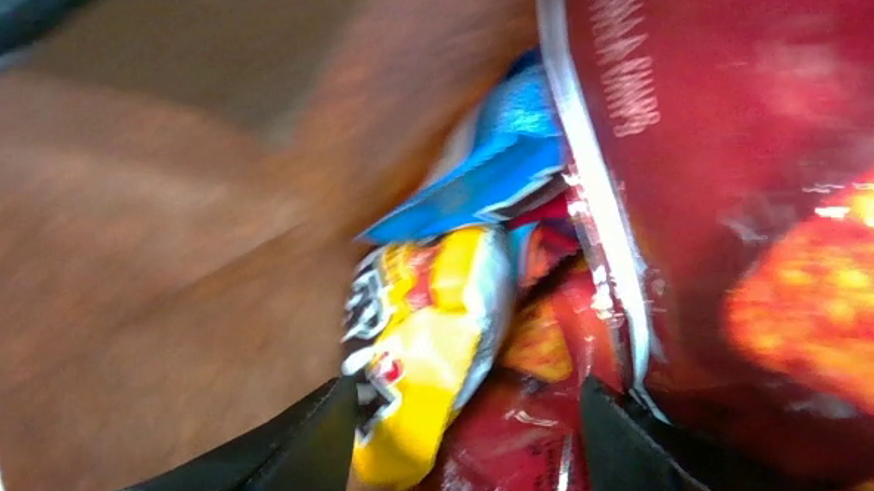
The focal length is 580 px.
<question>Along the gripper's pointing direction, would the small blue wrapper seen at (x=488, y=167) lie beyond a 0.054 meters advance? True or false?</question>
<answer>False.</answer>
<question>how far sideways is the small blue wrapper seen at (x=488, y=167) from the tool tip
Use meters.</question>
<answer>0.006 meters to the right.</answer>
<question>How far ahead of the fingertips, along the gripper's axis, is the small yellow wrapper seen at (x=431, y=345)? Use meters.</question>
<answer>Approximately 0.011 meters.</answer>
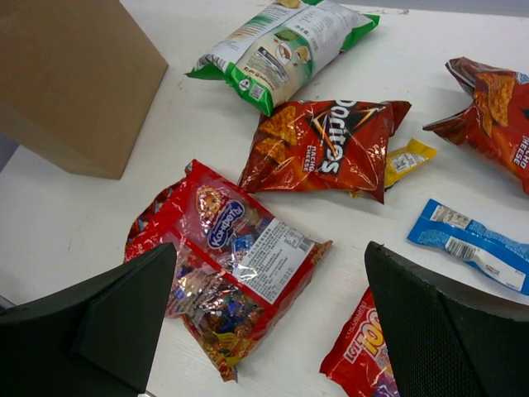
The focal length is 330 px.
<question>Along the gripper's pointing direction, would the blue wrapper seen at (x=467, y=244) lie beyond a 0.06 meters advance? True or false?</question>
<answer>True.</answer>
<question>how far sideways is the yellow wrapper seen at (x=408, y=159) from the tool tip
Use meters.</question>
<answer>0.176 meters to the right.</answer>
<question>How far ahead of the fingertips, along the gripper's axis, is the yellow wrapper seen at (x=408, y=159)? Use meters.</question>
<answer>Approximately 0.225 meters.</answer>
